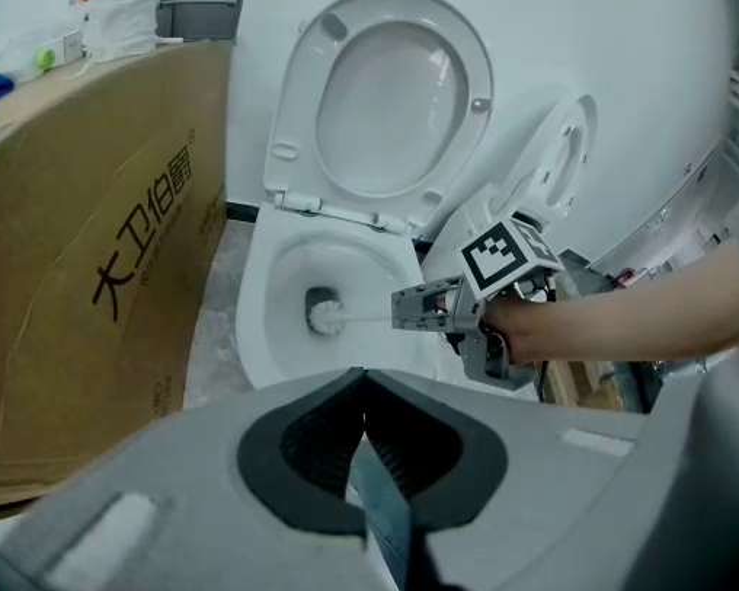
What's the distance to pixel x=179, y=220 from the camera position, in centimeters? 35.1
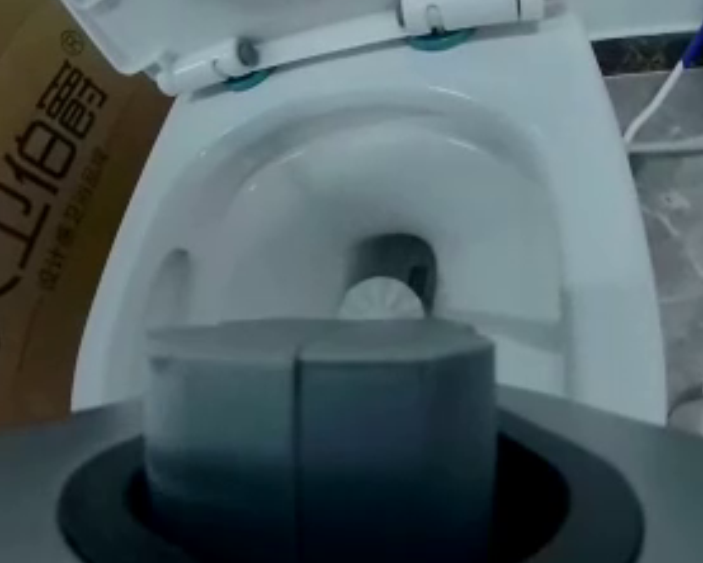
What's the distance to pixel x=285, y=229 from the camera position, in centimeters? 36.6
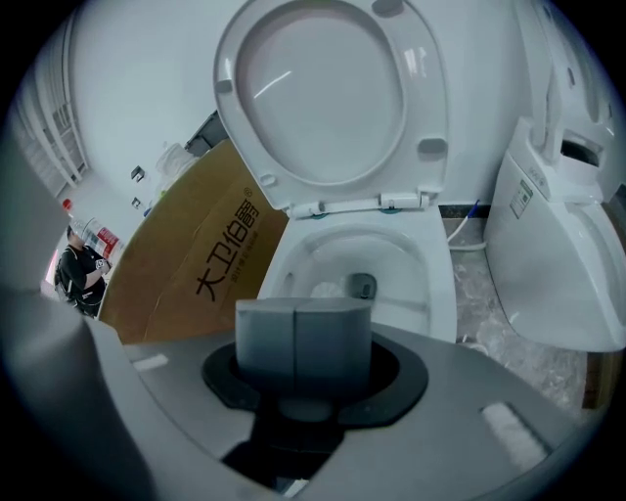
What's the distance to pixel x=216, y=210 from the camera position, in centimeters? 37.6
